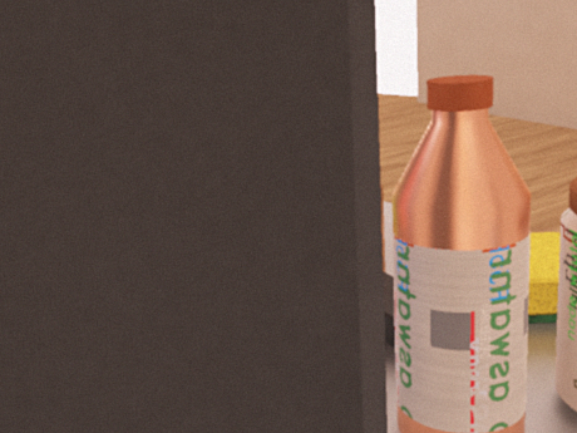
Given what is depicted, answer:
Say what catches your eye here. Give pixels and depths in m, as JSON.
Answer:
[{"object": "bottle", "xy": [460, 281], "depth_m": 0.369}]

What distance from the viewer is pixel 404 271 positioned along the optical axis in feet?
1.267

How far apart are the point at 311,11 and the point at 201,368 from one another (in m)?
0.110

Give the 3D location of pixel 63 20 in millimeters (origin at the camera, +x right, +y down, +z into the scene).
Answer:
(-58, -51, 195)

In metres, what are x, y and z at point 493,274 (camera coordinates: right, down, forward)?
(0.094, 0.027, 0.369)

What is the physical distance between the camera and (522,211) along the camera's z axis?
37.0 cm

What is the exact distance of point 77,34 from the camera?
19.7 cm

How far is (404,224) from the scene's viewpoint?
37.9 centimetres

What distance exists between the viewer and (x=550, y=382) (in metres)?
0.467

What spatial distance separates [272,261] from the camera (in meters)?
0.233

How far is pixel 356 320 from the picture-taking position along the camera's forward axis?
24.9 centimetres

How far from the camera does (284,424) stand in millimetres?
249
